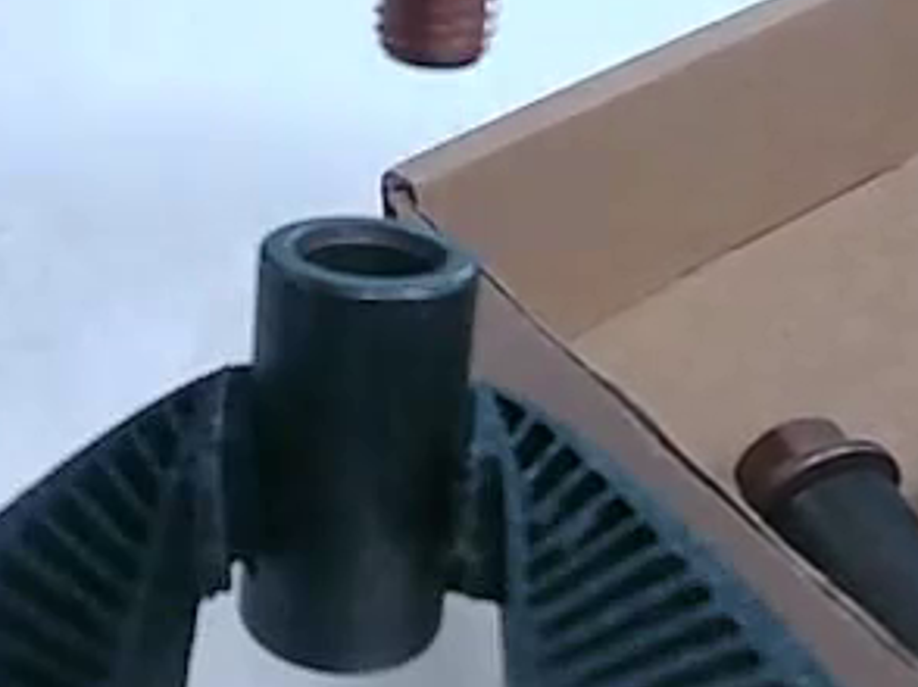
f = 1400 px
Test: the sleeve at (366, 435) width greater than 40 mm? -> no
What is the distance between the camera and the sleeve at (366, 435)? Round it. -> 5 in
